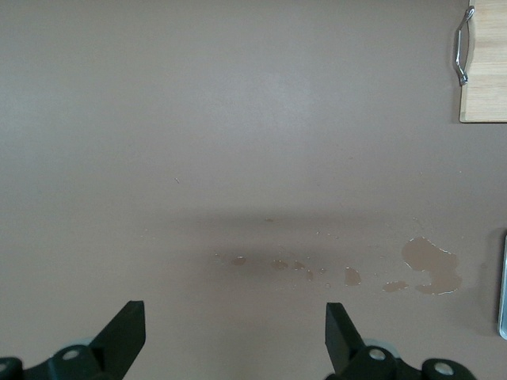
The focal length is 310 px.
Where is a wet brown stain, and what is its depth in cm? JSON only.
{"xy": [423, 256], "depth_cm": 54.6}
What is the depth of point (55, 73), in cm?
53.8
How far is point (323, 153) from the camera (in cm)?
53.1
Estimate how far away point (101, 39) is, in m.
0.524
